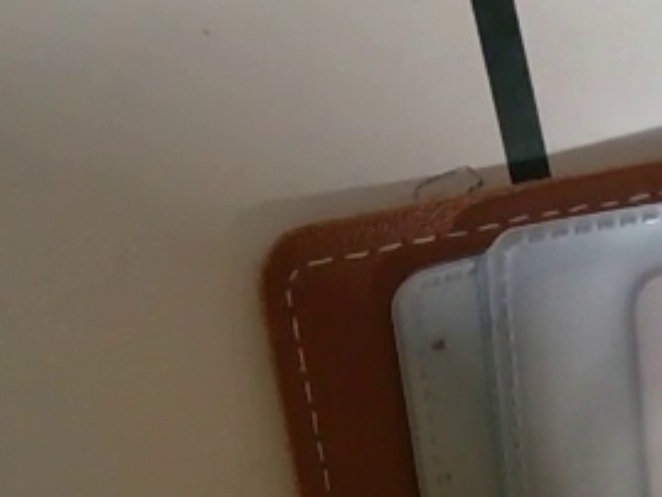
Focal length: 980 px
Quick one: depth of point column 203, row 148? Around 3.3 inches
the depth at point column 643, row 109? Around 3.5 inches
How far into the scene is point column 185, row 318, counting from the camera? Around 3.4 inches
